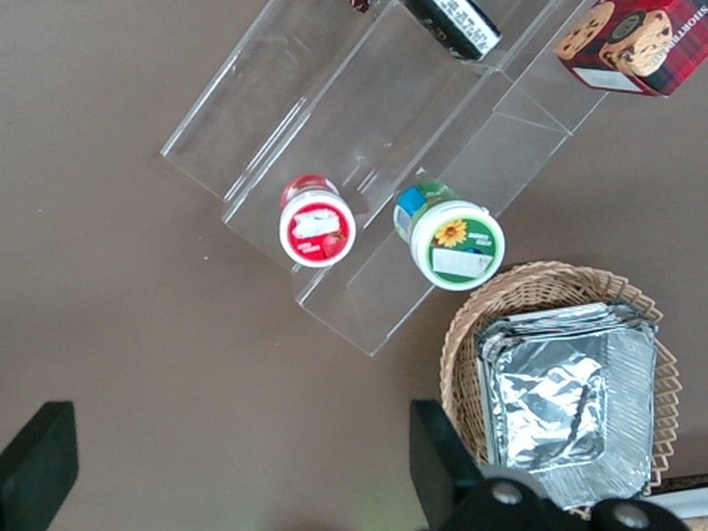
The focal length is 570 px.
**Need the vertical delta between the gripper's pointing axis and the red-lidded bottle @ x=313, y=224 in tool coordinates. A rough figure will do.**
0.01 meters up

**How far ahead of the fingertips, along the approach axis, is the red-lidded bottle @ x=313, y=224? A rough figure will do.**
approximately 0.25 meters

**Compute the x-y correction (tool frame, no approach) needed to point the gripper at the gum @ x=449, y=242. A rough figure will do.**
0.11 meters to the right, 0.01 meters up

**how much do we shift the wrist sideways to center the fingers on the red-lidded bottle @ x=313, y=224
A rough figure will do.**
0.03 meters to the right

